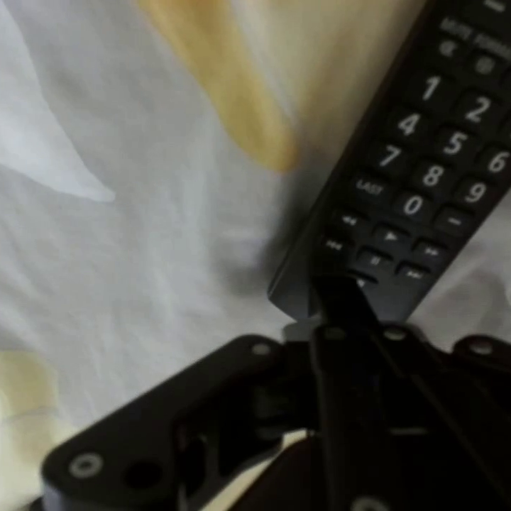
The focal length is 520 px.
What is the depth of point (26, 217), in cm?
20.3
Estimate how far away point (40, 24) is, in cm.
16.3
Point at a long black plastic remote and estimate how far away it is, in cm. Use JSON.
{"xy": [501, 61], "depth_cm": 13.6}
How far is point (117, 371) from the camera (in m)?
0.236
